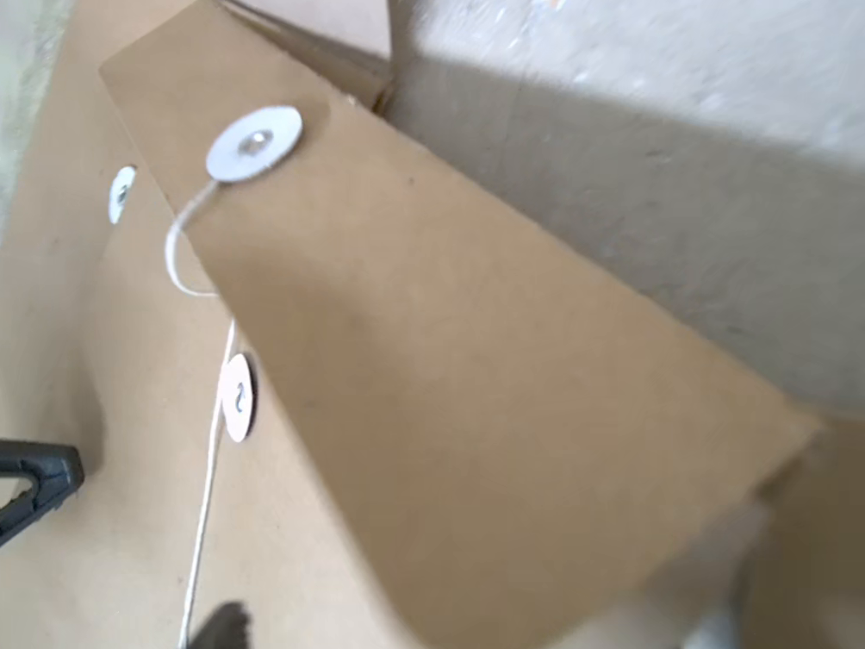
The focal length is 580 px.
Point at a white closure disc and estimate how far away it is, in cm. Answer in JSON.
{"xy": [261, 134], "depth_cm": 13.0}
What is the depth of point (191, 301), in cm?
20.7
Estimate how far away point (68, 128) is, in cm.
28.7
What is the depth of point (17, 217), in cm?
31.6
